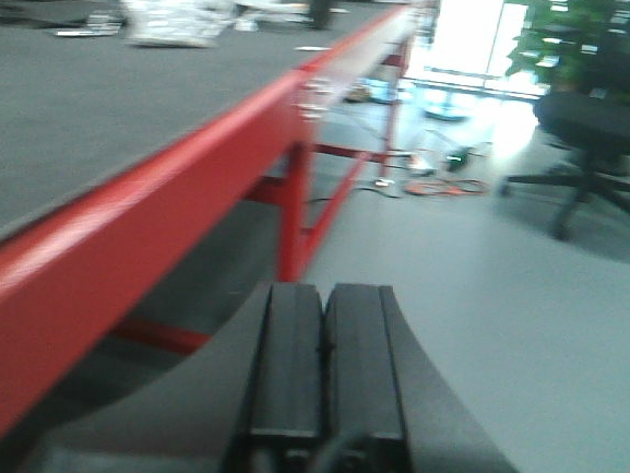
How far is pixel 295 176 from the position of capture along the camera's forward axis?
3.227 ft

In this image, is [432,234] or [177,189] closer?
[177,189]

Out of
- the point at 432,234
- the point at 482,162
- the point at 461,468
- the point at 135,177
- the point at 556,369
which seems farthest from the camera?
the point at 482,162

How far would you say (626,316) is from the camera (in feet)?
5.557

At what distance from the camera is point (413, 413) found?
3.19 inches

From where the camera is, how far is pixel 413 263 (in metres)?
1.861

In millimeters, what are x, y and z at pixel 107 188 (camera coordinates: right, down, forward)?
(-152, -36, 400)

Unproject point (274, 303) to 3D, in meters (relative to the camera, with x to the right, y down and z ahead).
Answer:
(-0.008, 0.014, 0.112)

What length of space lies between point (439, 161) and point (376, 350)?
2654 mm

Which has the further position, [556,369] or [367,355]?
[556,369]

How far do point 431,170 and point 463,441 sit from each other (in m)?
2.508

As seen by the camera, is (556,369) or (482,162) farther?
(482,162)

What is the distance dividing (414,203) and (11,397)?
6.661ft

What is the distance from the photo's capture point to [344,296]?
0.111 metres

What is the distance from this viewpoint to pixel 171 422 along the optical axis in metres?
0.071

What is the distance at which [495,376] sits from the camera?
1.429 metres

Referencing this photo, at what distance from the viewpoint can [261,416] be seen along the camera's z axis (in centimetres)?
8.4

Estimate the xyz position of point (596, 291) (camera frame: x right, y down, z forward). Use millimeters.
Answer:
(915, 176, 1797)

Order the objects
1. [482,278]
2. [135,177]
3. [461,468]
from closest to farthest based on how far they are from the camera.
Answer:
1. [461,468]
2. [135,177]
3. [482,278]

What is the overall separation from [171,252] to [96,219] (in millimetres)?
120

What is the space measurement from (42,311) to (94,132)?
0.227m

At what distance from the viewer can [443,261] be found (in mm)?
1880

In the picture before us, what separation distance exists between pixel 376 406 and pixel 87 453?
41 millimetres
